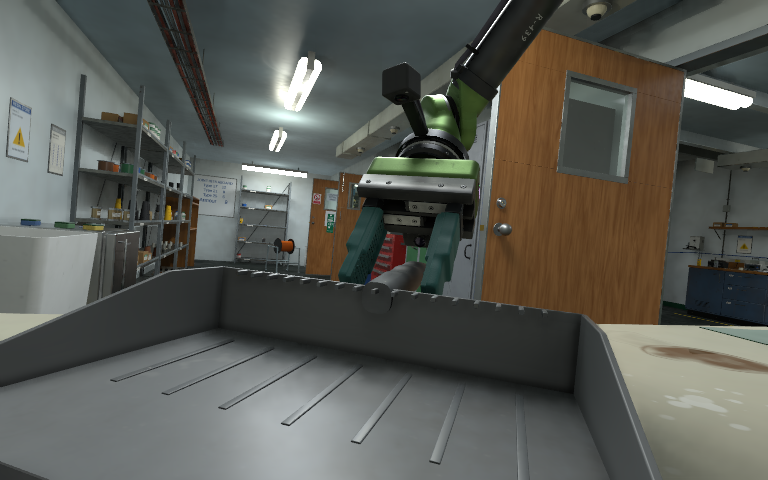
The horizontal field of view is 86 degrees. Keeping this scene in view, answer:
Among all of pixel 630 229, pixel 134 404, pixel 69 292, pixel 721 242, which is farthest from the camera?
pixel 721 242

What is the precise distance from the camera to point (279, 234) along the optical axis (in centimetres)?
980.0

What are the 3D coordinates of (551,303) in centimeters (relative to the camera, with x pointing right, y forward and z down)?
(74.7, 183.7, 28.3)

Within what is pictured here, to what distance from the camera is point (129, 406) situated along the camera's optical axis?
0.547 feet

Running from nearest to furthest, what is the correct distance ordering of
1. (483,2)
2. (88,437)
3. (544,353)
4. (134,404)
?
1. (88,437)
2. (134,404)
3. (544,353)
4. (483,2)

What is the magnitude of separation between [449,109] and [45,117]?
3.166m

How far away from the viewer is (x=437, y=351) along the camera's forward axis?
253mm

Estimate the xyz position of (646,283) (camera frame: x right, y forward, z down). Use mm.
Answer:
(1285, 2017, 213)

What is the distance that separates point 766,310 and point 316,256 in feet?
24.561

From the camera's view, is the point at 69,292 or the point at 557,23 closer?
the point at 69,292

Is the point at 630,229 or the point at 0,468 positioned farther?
the point at 630,229

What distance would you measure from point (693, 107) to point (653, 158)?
307.6 cm

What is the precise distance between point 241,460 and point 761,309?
867.1 centimetres

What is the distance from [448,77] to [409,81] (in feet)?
9.183

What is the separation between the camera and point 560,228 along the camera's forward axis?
1834 millimetres

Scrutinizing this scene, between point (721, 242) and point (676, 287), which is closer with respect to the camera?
point (721, 242)

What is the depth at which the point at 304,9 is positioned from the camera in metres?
2.430

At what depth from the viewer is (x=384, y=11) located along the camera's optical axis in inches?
93.37

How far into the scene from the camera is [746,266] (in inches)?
270.96

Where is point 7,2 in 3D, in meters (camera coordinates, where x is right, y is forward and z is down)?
(-1.927, 2.108, -1.215)

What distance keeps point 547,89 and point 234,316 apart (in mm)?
1829

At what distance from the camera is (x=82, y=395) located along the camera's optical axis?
17.2cm

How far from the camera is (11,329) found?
26.3 cm
